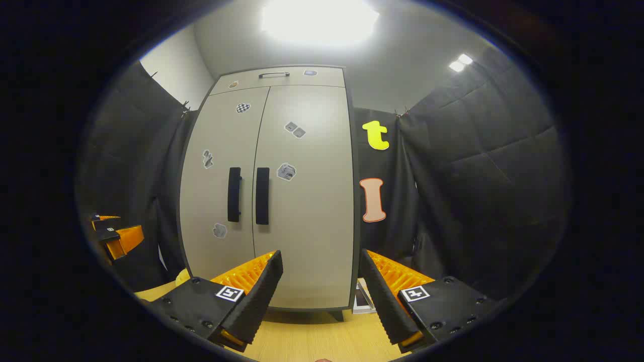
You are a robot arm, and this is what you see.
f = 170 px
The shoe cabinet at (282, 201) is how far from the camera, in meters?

about 0.370 m

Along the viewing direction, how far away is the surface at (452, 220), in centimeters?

about 56.2 cm

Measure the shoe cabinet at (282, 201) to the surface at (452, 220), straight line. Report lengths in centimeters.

about 74.7 cm

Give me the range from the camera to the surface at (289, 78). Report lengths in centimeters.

about 43.3 cm

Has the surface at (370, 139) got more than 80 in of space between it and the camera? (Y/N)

N

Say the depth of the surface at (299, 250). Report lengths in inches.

about 13.9 in

